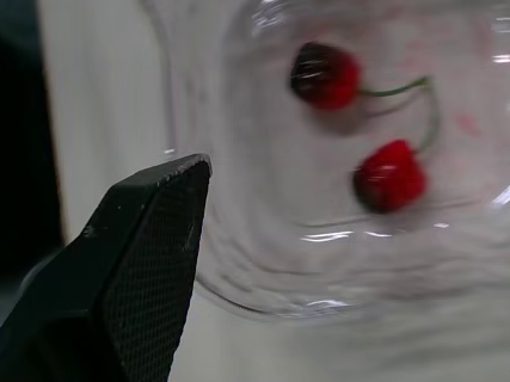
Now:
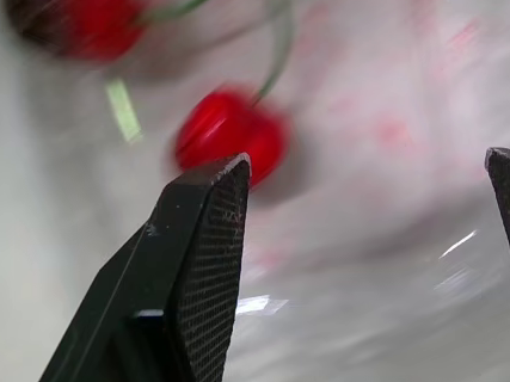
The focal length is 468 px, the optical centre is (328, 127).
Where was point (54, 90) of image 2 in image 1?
[266, 67]
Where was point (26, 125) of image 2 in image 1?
[243, 86]
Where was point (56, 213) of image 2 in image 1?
[244, 146]
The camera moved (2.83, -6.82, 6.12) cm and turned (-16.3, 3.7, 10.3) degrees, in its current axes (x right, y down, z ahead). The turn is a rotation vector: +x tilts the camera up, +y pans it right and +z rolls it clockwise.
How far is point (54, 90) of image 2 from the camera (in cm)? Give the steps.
Match in image 1: (266, 67)
Lens distortion: small
Without the rotation = (266, 67) rotated by (16.3, -3.7, -10.3) degrees = (205, -62)
Parallax in y = -62 − 90 = -152 px
Pixels from centre = -62 − 127 = -189 px
Depth = (focal length × move down − pixels from centre × move ahead) ÷ parallax = (468 × (-6.82) − (-189) × 6.12) ÷ (-152) = (-3191.76 − (-1156.68)) ÷ (-152) = -2035.08 ÷ (-152) = 13.4 cm
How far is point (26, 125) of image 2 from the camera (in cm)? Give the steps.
Match in image 1: (243, 86)
Lens distortion: small
Without the rotation = (243, 86) rotated by (16.3, -3.7, -10.3) degrees = (186, -36)
Parallax in y = -36 − 125 = -161 px
Pixels from centre = -36 − 127 = -163 px
Depth = (focal length × move down − pixels from centre × move ahead) ÷ parallax = (468 × (-6.82) − (-163) × 6.12) ÷ (-161) = (-3191.76 − (-997.56)) ÷ (-161) = -2194.2 ÷ (-161) = 13.6 cm
